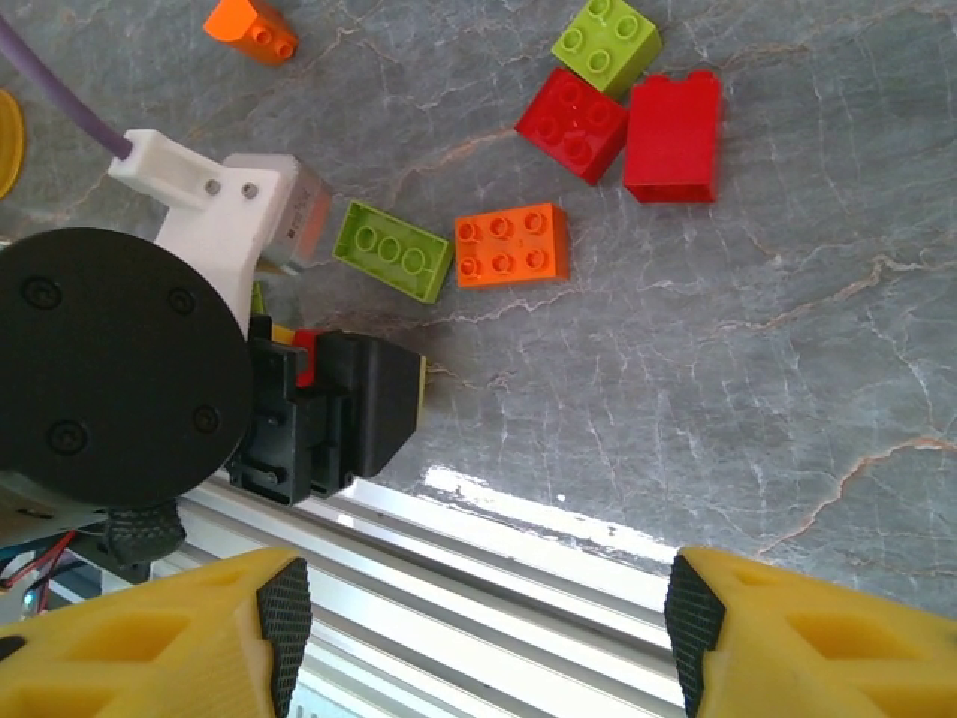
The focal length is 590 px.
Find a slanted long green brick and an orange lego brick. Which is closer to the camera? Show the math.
Slanted long green brick: pixel (407, 258), depth ~ 29.1 cm
Orange lego brick: pixel (510, 246), depth ~ 25.9 cm
Comparison: 25.9 < 29.1
Closer to the camera: orange lego brick
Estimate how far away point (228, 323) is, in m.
0.13
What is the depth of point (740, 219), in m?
0.23
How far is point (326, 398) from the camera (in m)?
0.22
